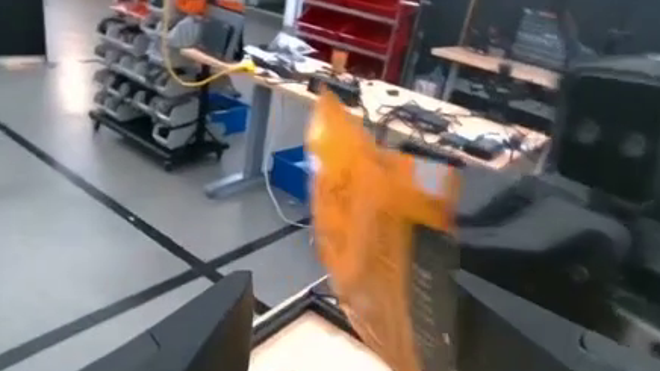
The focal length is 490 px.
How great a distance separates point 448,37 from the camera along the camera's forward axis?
16.319 ft

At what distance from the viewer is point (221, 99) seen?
385.1 cm

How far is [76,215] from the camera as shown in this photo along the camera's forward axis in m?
2.466

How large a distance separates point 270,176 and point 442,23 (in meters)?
2.780

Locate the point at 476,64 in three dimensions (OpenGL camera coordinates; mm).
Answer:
(1285, 1066, -4450)

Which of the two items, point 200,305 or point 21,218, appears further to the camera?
point 21,218

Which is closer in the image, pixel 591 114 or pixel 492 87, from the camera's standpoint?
pixel 591 114

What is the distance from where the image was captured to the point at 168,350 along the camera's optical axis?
0.068 m

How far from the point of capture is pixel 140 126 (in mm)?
3306

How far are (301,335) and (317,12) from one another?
5148mm

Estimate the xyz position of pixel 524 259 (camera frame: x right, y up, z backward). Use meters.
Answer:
(0.058, -0.022, -0.149)

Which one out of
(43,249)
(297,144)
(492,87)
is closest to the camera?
(43,249)

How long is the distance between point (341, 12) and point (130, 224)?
3.627m

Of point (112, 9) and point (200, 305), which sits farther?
point (112, 9)

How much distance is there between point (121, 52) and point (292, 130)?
142.4 centimetres

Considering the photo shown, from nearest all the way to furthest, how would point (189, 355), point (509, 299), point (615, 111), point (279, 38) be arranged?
1. point (189, 355)
2. point (509, 299)
3. point (615, 111)
4. point (279, 38)

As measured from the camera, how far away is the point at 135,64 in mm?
3078

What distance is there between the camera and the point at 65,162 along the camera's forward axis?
9.834 ft

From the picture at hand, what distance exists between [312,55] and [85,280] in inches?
73.21

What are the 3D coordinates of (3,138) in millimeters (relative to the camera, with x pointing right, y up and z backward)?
(-2157, 311, -3135)

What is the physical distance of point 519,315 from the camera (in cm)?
8.0

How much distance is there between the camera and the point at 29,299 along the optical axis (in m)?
1.856

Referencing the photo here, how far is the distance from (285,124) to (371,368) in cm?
351.1
